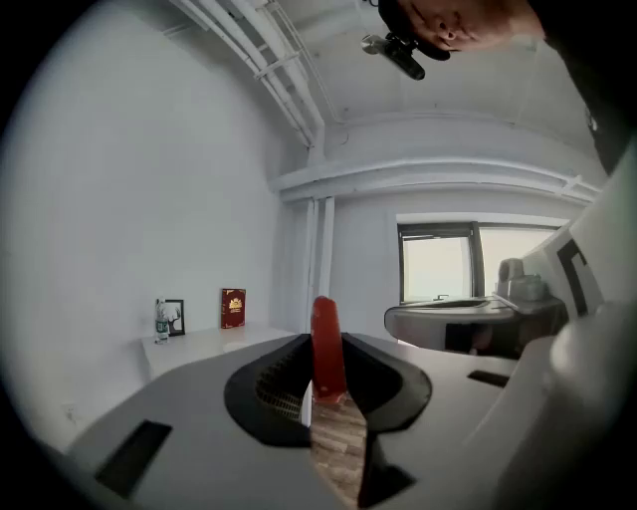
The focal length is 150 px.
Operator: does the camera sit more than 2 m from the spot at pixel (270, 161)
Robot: no
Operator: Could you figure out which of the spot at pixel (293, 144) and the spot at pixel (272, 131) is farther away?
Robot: the spot at pixel (293, 144)
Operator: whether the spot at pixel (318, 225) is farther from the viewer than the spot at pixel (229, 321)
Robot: yes
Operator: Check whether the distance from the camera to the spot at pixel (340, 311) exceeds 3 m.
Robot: no
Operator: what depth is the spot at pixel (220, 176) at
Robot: around 0.88 m
